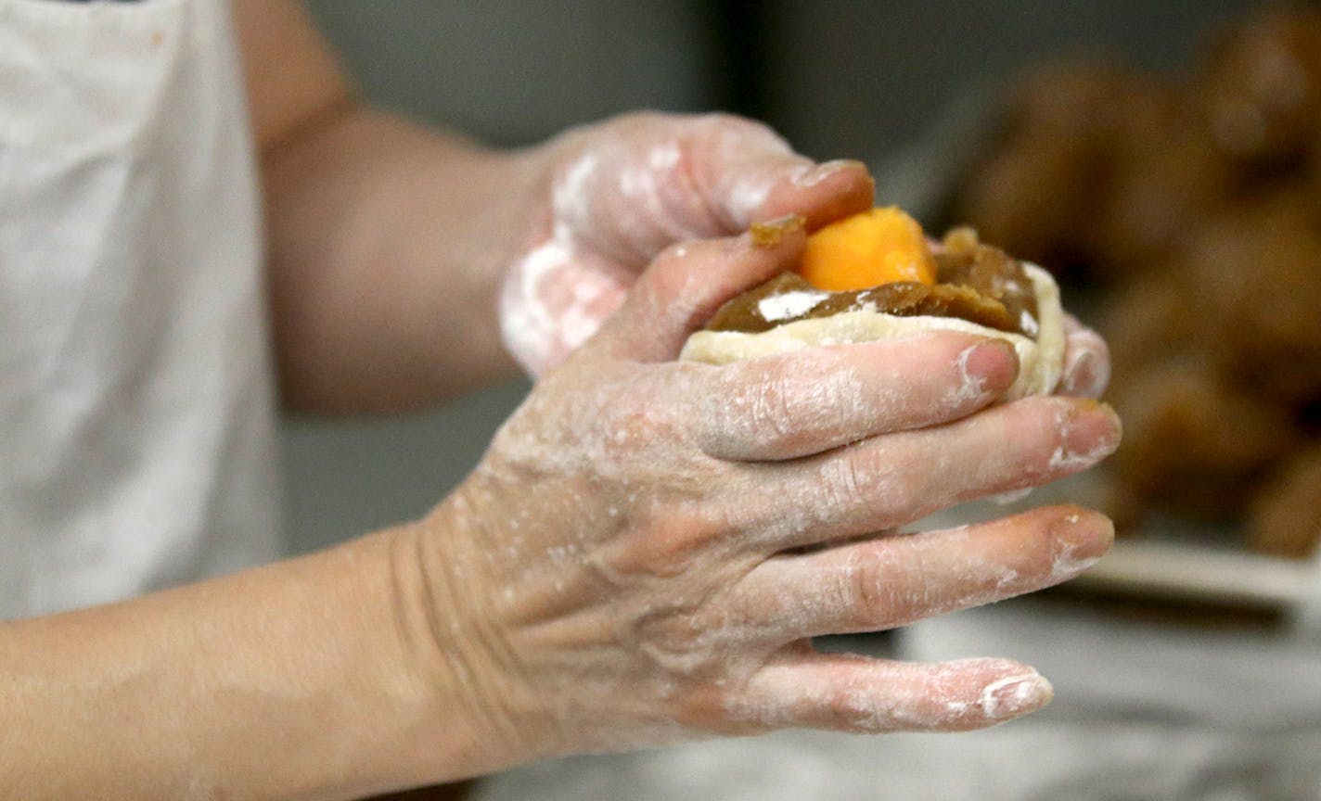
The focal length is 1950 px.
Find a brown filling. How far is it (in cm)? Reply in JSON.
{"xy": [950, 295], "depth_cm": 45.6}
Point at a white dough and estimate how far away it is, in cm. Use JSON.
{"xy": [893, 326], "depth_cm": 45.0}
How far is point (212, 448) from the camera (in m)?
0.591
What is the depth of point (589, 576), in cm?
46.2
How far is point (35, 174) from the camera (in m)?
0.528
